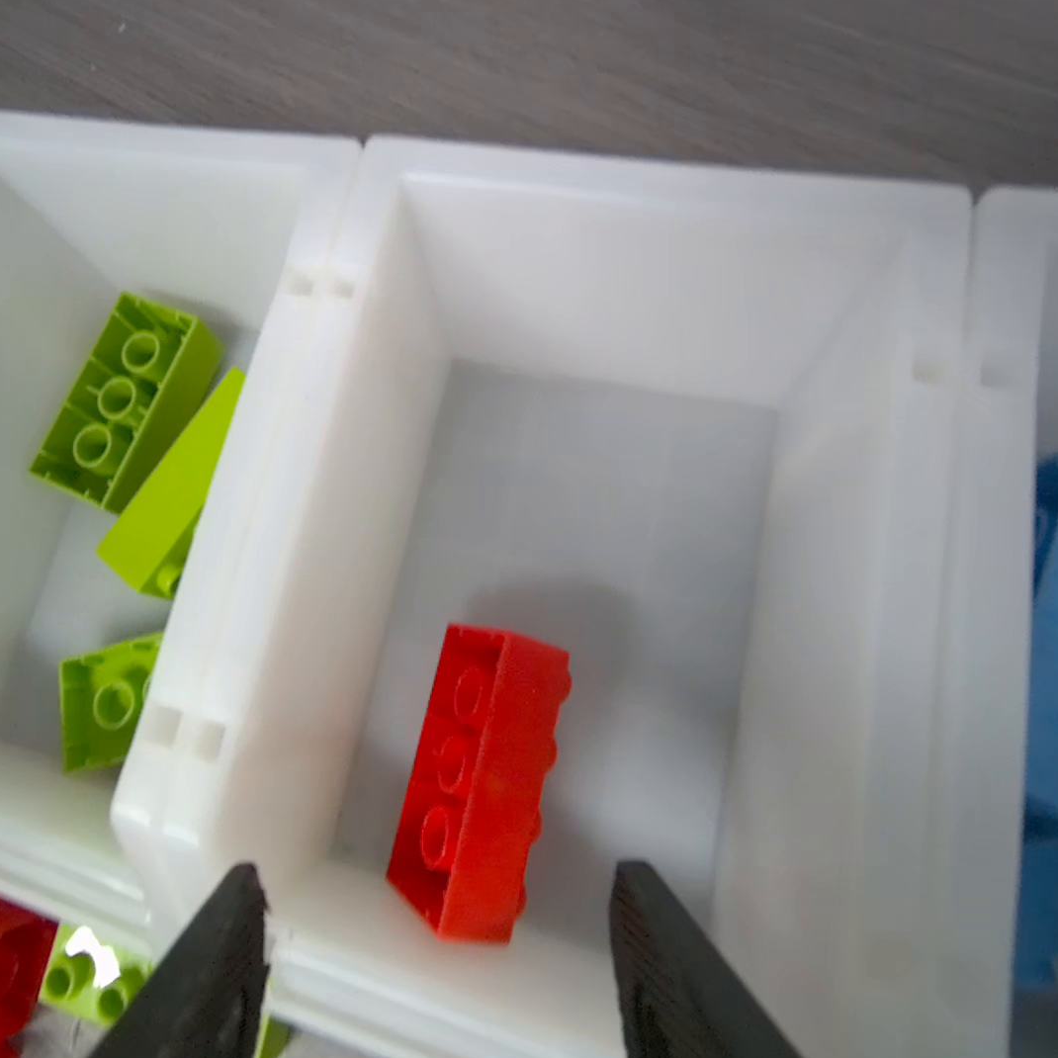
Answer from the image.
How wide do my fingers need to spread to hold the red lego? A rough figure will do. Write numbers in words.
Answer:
three centimetres
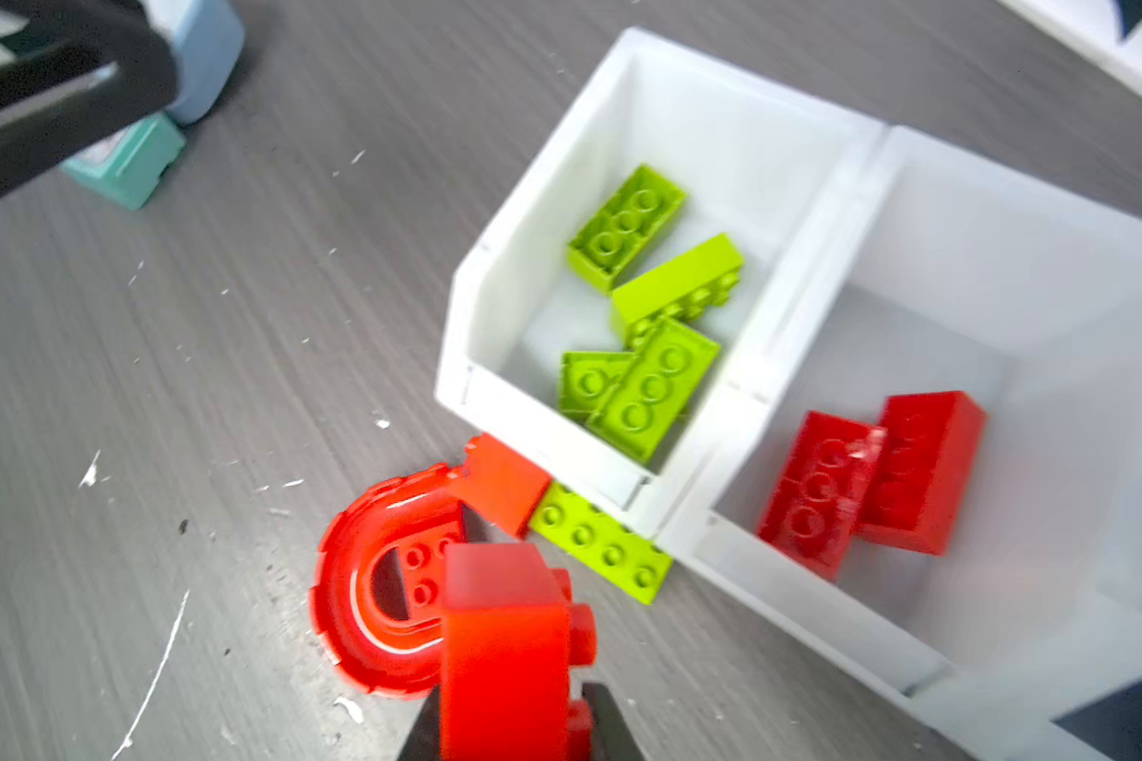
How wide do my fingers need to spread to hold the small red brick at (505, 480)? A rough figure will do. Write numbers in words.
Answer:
four centimetres
